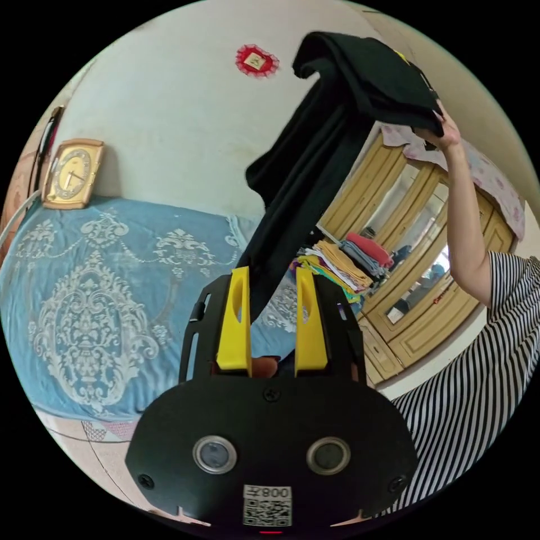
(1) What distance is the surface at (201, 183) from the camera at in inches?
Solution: 42.1 inches
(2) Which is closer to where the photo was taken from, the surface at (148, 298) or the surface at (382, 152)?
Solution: the surface at (148, 298)
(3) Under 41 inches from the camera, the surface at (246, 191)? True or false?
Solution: false
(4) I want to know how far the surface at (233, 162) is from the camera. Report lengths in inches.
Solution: 42.6 inches
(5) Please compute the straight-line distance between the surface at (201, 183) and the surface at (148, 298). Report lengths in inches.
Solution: 39.8 inches
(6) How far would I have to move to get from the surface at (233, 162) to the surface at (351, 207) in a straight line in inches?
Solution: 61.8 inches
